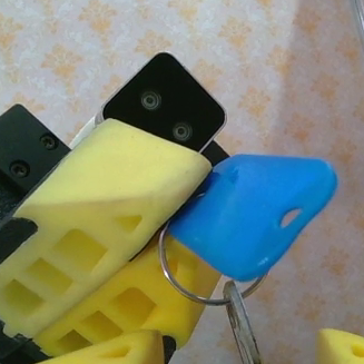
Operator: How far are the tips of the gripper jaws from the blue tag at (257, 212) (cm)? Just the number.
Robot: 4.0
